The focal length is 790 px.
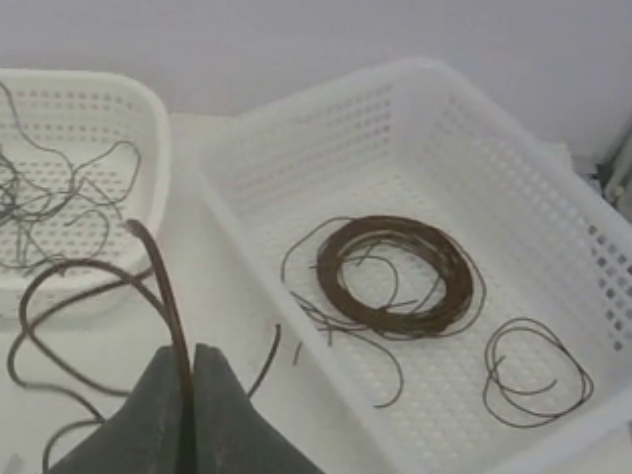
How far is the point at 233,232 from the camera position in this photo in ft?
1.922

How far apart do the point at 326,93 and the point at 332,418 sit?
0.280 m

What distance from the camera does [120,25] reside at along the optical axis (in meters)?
0.721

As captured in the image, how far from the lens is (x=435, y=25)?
2.392 ft

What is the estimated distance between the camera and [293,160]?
71.9cm

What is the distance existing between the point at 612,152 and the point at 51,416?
605 mm

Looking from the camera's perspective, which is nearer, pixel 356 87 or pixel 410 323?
pixel 410 323

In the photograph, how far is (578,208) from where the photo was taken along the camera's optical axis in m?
0.661

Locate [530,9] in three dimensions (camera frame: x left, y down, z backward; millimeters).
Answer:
(-179, -194, -720)

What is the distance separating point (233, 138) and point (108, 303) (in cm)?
17.5

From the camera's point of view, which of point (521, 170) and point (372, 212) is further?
point (372, 212)

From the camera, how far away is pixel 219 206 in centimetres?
60.0

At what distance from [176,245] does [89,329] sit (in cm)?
11.4

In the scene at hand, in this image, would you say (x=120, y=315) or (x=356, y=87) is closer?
(x=120, y=315)

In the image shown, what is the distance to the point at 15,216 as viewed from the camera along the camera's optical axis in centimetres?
69.5

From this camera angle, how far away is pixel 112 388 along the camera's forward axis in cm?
60.5

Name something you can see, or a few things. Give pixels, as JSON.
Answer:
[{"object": "dark brown wire", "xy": [71, 279]}]

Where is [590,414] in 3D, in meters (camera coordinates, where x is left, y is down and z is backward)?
(-0.173, 0.114, -0.530)
